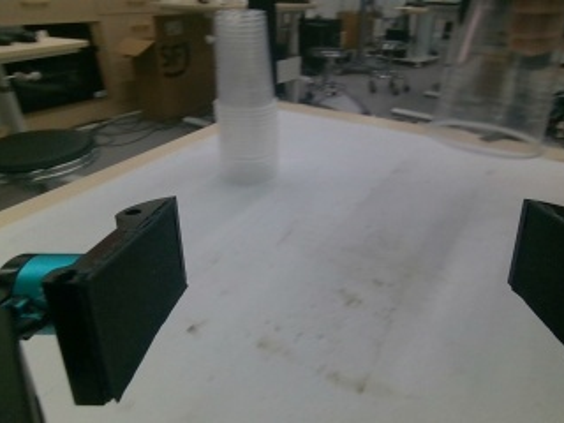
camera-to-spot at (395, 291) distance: 29 centimeters
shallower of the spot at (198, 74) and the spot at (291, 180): the spot at (291, 180)
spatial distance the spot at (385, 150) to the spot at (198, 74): 229 centimeters
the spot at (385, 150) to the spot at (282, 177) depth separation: 8 centimeters
